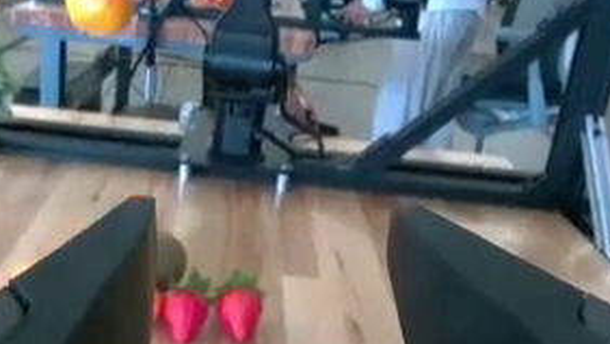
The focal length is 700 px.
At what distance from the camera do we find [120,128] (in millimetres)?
854

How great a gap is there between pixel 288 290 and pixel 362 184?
25.5cm

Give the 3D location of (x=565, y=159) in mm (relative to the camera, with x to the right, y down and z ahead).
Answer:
(280, -16, 808)

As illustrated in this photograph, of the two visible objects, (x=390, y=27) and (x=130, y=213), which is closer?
(x=130, y=213)

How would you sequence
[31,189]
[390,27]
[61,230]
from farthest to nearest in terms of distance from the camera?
[390,27], [31,189], [61,230]

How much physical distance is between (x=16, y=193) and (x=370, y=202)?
37.7cm

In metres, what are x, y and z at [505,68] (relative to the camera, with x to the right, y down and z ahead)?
(0.206, -0.110, 0.761)

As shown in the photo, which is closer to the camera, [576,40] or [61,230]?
[61,230]

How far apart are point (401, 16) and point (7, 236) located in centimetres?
149.3

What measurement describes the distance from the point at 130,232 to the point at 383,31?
192.0cm

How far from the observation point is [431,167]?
2.795 ft

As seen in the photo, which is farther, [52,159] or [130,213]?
[52,159]

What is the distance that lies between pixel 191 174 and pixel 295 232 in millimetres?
164

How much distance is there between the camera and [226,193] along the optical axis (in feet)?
2.473

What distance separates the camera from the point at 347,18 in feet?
6.793

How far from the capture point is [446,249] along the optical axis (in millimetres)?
91

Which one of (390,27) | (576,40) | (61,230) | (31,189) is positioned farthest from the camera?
(390,27)

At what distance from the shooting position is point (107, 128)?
84.1 centimetres

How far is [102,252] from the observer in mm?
84

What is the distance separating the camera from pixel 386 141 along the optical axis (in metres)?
0.796

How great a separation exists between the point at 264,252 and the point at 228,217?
0.252 feet

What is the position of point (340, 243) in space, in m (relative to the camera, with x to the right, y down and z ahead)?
(0.031, 0.066, 0.678)

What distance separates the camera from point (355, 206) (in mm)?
771
